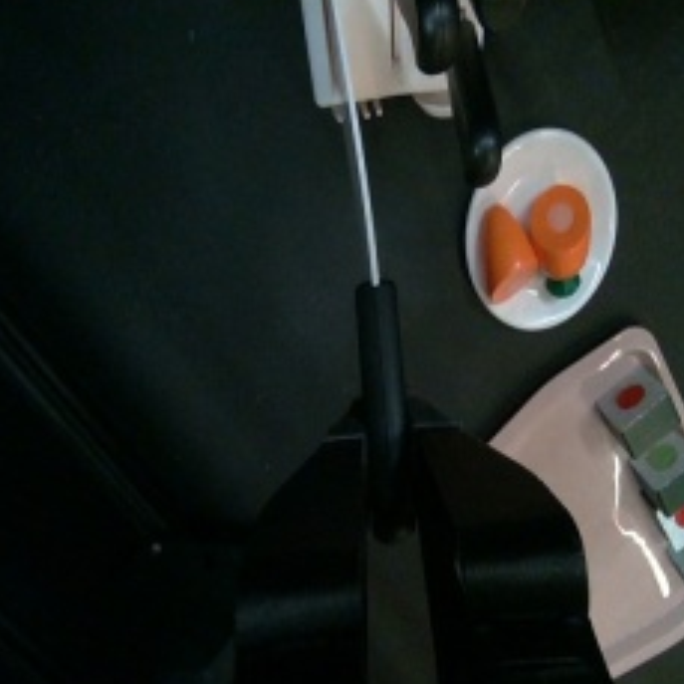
Prompt: Estimate the white plate at <530, 177>'s real width, not how big it looks in the image. Roughly is fine.
Response: Around 97 millimetres across.

Prompt: What distance separates the pink tray at <601, 482> from the camera? Roughly is fine.
Response: The camera is 353 millimetres from the pink tray at <601, 482>.

Prompt: How far is the white plate at <530, 177> from me, looking through this camera? Roughly is fine.
Response: It's 291 millimetres away.

